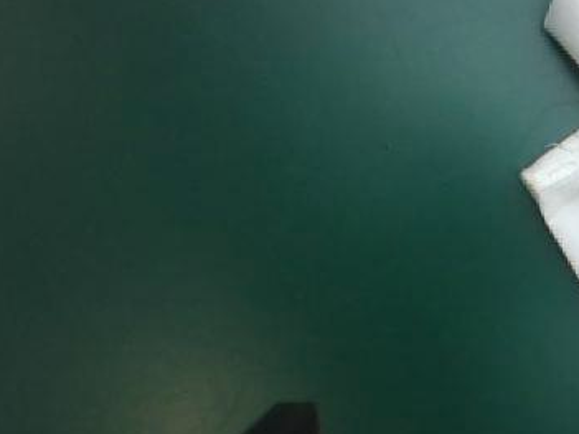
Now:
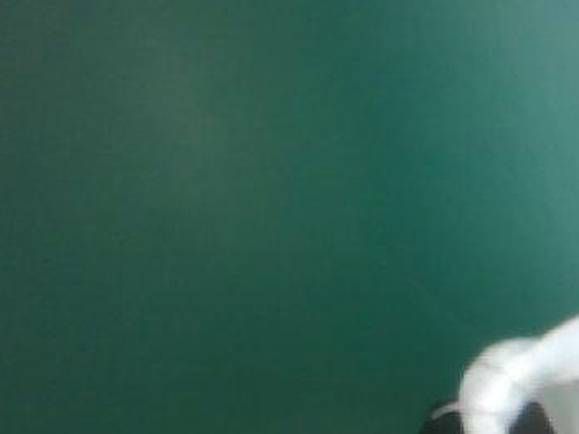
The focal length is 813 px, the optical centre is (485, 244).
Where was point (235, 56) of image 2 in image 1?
out of view
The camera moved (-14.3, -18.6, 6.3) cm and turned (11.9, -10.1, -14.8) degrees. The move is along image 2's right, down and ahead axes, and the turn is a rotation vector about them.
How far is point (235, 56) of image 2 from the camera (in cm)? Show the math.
In image 1: out of view, so can't triangulate
Depth by eye: about 27.1 cm
